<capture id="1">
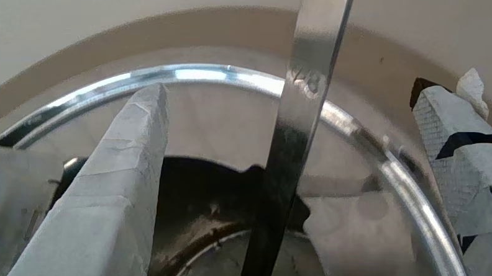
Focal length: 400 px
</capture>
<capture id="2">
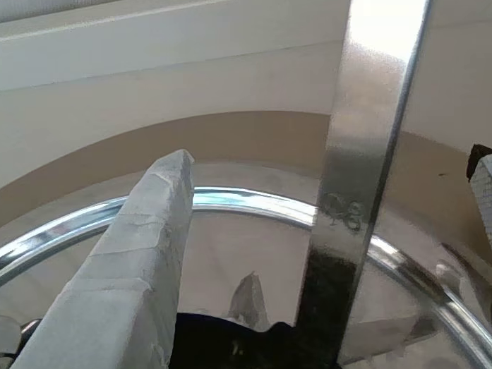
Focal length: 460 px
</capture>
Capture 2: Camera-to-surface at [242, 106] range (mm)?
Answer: 189 millimeters
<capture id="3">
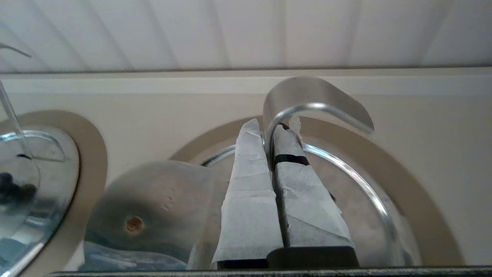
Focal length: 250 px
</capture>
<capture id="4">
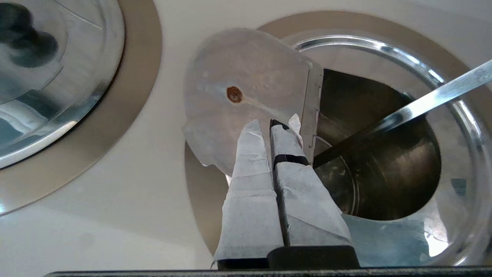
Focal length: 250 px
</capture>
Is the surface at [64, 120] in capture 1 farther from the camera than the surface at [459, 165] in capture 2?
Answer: yes
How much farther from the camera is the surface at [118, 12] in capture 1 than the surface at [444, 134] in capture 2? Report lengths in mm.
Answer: 77 millimeters
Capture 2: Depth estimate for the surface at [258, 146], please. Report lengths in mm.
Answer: 166 millimeters
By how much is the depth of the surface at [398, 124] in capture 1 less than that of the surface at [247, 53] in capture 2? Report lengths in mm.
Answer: 64 millimeters
